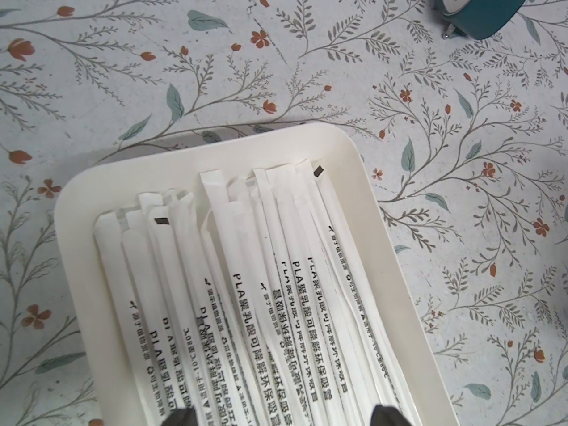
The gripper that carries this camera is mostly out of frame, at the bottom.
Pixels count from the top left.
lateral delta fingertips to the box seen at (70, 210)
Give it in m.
left: 0.12
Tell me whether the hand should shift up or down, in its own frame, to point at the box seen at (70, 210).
up
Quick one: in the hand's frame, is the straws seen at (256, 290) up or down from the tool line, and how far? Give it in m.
down: 0.02
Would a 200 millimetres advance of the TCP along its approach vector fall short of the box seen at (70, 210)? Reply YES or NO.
NO
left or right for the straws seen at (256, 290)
left
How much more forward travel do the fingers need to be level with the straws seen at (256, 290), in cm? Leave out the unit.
10
